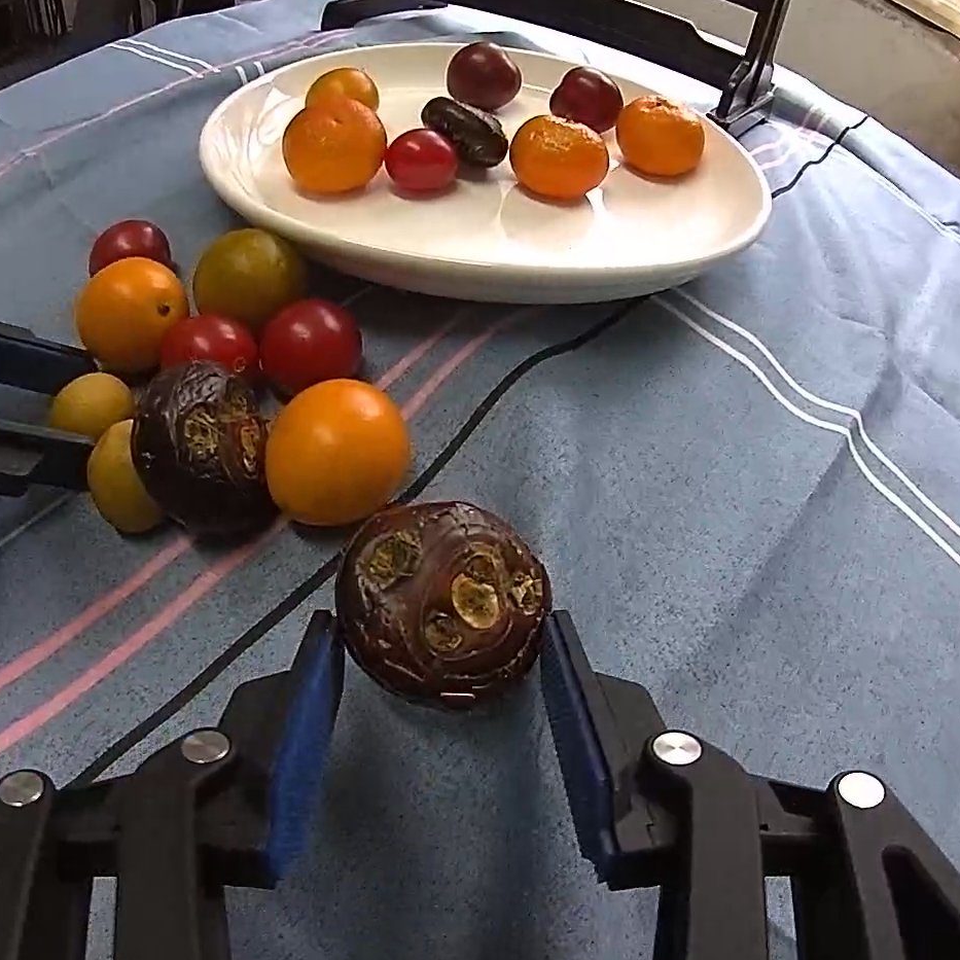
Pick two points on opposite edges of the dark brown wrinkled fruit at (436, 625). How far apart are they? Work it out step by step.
Actual span: about 3.9 cm
Edges: (417, 700), (467, 503)
Span in pixels = sqrt((467 - 417)^2 + (700 - 503)^2) = 203 px
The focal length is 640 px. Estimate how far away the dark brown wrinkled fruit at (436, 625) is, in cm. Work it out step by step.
Depth = focal length * actual span / span in pixels = 640 * 3.9 / 203 = 12.3 cm
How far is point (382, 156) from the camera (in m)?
0.241
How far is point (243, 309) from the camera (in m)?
0.183
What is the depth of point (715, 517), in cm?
17.3
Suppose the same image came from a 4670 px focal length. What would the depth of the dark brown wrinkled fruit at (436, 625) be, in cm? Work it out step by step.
Depth = focal length * actual span / span in pixels = 4670 * 3.9 / 203 = 89.7 cm
